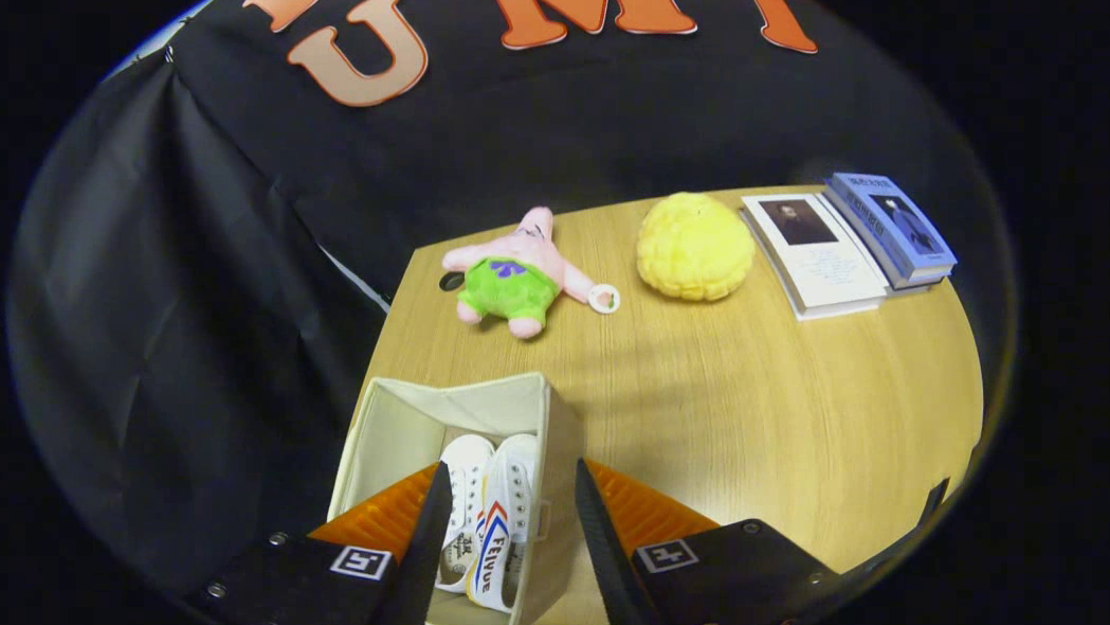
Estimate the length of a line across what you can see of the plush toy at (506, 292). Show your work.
True span ~ 20.1 cm
Endpoints: (458, 317), (568, 262)
Span in the image = sqrt((568 - 458)**2 + (317 - 262)**2) = 123 px
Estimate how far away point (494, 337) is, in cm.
60.4
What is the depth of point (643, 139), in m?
0.535
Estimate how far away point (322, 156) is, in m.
0.669
